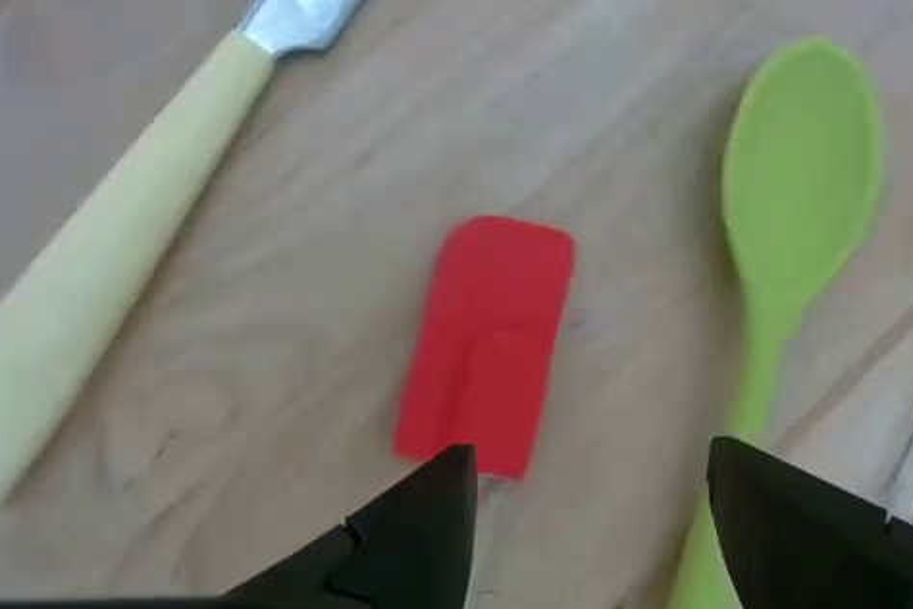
Starting above the green spoon-spatula at (x=773, y=251), does the gripper need to move left in the image to reach the cream-handled knife at (x=93, y=309)? Return JSON.
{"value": "yes"}

If an object sitting exactly at the photo's centre swapped places with the cream-handled knife at (x=93, y=309), which way would that object move, right or left? Return JSON.
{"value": "left"}

